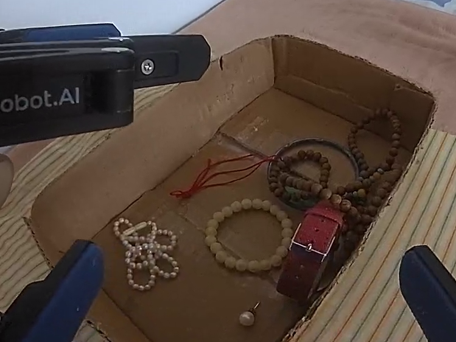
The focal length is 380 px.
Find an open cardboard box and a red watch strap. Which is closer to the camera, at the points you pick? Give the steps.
Open cardboard box: at (245, 73), depth ≈ 33.6 cm
Red watch strap: at (309, 252), depth ≈ 18.5 cm
Compare the depths: 18.5 < 33.6
Answer: red watch strap
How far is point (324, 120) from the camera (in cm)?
32.6
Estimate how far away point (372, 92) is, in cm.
29.7
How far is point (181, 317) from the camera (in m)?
0.21
